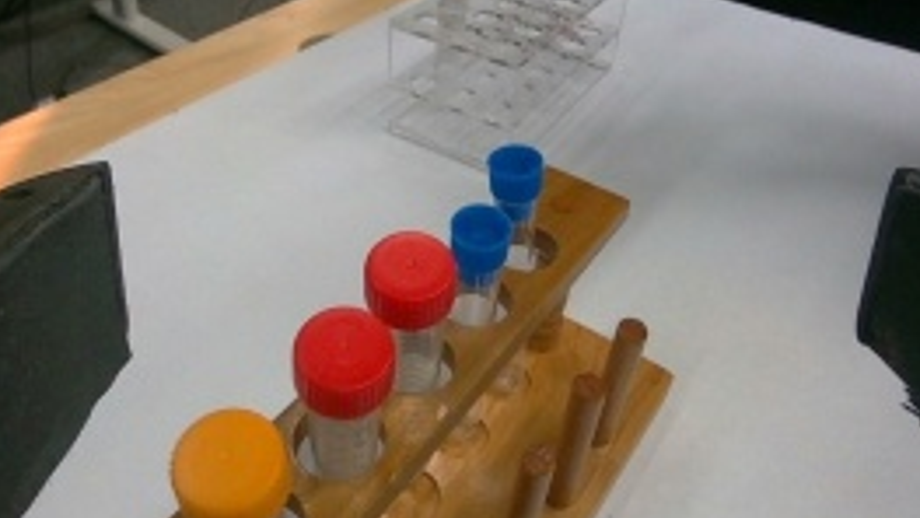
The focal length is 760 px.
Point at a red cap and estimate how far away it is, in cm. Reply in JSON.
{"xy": [411, 260], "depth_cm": 17.1}
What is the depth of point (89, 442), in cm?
27.9
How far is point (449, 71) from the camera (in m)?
0.432
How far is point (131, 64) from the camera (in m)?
1.780
